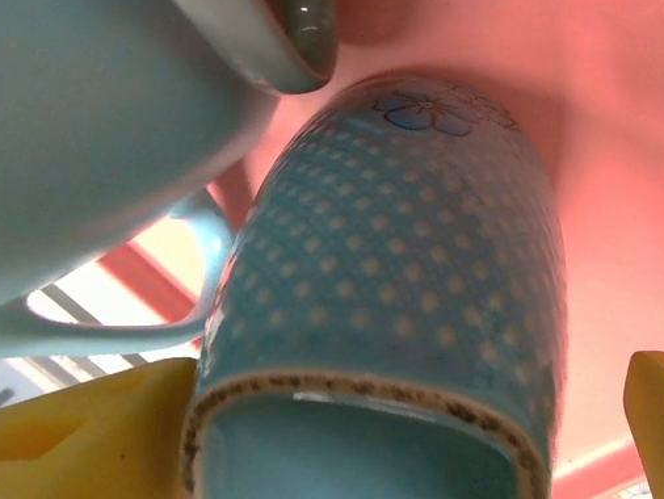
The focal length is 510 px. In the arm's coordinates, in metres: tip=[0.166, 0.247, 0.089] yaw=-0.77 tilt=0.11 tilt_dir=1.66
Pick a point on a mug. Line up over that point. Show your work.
Mug: at (383, 355)
Going straight down, the gripper lands at: (432, 210)
Gap right in the image ≈ -0.003 m
Gap up in the image ≈ 0.022 m, ignoring height (the point only appears below the landing spot because of the viewpoint)
Image right, in the arm's axes = (cos(yaw), sin(yaw)) = (cos(-0.77), sin(-0.77)) = (0.718, -0.696)
Image up, in the arm's axes = (-sin(yaw), cos(yaw)) = (0.696, 0.718)
Move = gap right · image right + gap up · image up = -0.003 · (0.718, -0.696) + 0.022 · (0.696, 0.718) = (0.013, 0.018) m
Goal = tip + move = (0.166, 0.247) + (0.013, 0.018) = (0.179, 0.265) m
Distance to move = √(0.013² + 0.018²) = 0.022 m
Lined up already (within 0.02 m)? 0.022 ≥ 0.02, so no
